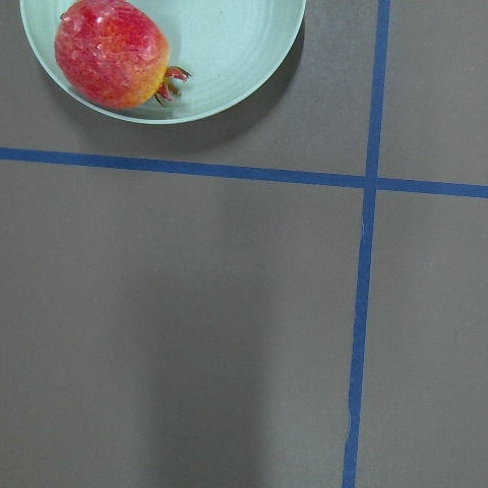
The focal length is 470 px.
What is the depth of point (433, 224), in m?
0.388
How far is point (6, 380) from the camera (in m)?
0.380
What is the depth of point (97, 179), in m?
0.390
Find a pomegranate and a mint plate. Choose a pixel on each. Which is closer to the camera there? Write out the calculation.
Pomegranate: pixel (113, 53), depth ≈ 31.6 cm
Mint plate: pixel (233, 52), depth ≈ 38.9 cm
Compare the depths: 31.6 < 38.9
Closer: pomegranate
